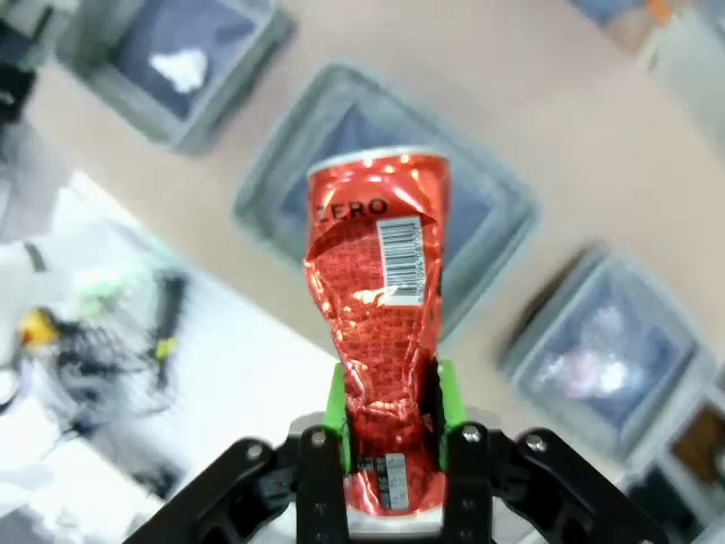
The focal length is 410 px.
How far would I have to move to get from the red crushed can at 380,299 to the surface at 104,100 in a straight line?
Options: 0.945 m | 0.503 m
0.503 m
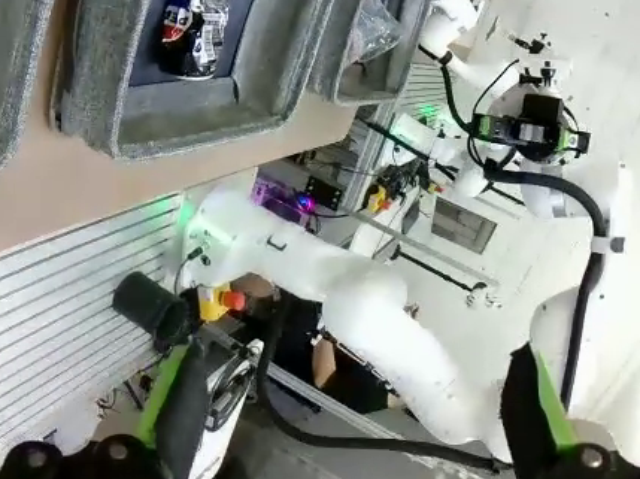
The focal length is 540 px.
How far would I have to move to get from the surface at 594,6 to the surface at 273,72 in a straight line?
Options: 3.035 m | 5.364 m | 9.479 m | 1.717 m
3.035 m
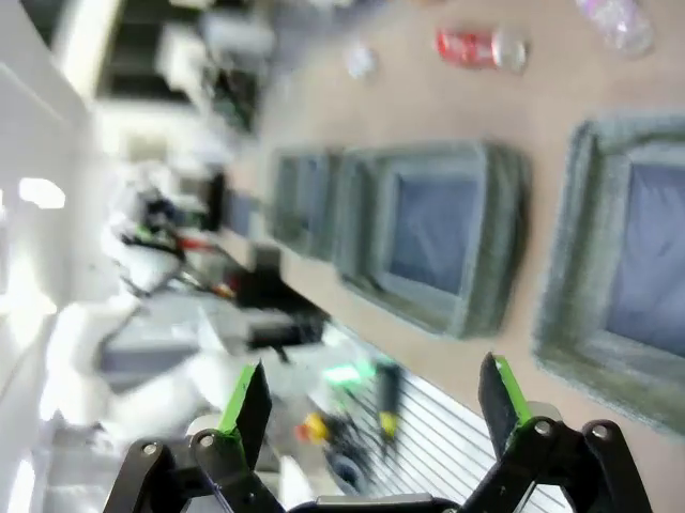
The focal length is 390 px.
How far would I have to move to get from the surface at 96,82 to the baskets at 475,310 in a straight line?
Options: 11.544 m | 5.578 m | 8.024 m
5.578 m
